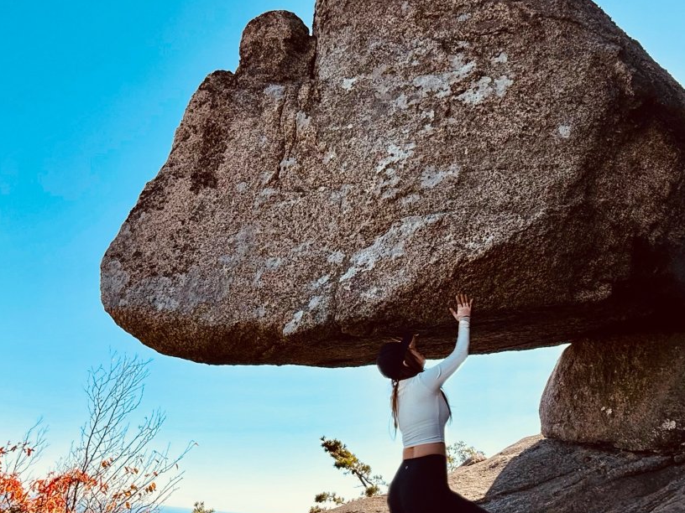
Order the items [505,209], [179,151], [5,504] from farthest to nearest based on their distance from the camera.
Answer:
1. [179,151]
2. [5,504]
3. [505,209]

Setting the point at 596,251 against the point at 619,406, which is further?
the point at 619,406

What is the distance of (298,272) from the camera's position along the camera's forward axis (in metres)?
5.85

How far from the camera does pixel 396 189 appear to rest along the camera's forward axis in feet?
18.4

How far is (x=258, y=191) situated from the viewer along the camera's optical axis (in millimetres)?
6431

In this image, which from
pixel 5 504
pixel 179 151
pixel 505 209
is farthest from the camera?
pixel 179 151

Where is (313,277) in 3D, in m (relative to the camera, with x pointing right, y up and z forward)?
(-0.26, -0.20, 5.75)

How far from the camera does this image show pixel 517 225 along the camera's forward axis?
5080 mm

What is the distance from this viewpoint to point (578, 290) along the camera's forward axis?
17.5 ft

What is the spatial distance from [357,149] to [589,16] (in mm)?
2536

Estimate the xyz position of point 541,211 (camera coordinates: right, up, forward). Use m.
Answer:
(1.59, 0.36, 5.07)

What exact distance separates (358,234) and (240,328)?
57.1 inches

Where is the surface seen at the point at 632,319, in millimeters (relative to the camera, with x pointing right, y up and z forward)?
(2904, -634, 6246)

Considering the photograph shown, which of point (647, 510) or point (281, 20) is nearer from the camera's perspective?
point (647, 510)

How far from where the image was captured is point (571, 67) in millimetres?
5557

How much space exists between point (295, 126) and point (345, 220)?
1.34 meters

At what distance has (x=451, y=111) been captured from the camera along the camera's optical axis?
18.8ft

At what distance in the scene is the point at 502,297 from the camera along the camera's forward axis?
5.26m

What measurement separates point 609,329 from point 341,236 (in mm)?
3027

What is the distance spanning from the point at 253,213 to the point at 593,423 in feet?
13.8

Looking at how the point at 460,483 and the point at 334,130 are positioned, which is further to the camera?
the point at 460,483

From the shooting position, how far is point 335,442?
44.1ft

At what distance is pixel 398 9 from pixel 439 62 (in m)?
0.86
